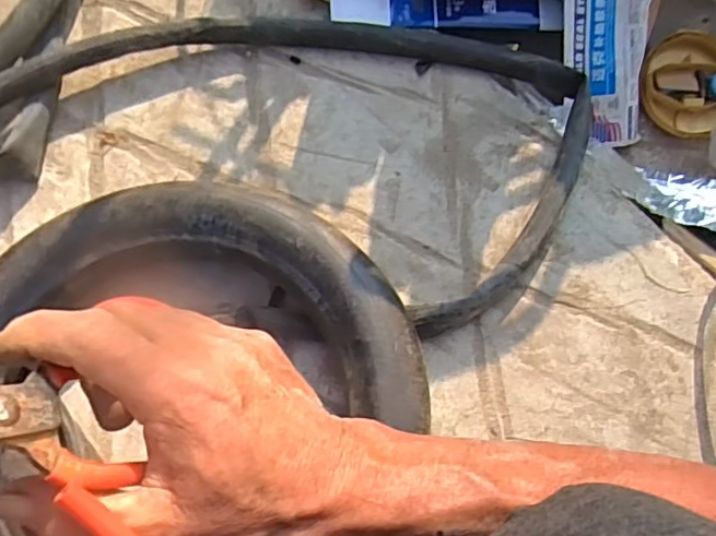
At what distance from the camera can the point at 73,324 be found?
0.846 feet

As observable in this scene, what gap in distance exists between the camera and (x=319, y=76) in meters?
0.70

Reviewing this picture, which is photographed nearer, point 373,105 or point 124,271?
point 124,271

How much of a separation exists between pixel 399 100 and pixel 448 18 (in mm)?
124

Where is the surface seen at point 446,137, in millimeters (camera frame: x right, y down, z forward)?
(93, -135, 640)

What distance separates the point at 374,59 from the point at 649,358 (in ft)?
1.40

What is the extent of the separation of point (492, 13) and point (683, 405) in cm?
47.3

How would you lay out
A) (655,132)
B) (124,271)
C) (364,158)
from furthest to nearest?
(655,132)
(364,158)
(124,271)

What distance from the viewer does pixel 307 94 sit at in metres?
0.69

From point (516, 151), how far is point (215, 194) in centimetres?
29.3

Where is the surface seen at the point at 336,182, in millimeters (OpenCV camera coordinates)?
(-20, -88, 659)

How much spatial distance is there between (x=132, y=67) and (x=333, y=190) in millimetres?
273

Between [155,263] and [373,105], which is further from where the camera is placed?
[373,105]

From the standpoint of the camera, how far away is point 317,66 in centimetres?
70.9

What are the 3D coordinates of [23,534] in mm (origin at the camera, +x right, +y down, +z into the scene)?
(-111, 90, 226)

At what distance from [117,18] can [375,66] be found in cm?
30.0

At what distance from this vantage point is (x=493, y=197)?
623mm

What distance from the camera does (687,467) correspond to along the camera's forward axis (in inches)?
12.03

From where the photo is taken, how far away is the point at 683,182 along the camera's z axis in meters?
0.70

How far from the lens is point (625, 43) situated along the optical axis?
683 mm

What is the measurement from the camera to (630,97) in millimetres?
699

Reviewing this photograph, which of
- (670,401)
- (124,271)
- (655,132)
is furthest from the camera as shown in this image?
(655,132)
